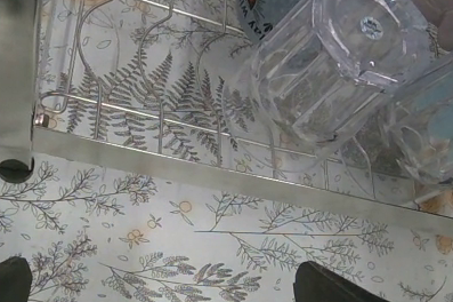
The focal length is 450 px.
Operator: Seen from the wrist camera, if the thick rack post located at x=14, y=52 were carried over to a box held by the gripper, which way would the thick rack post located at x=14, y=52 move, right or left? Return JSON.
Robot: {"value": "right"}
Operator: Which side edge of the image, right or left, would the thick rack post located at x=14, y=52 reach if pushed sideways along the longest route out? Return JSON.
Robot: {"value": "right"}
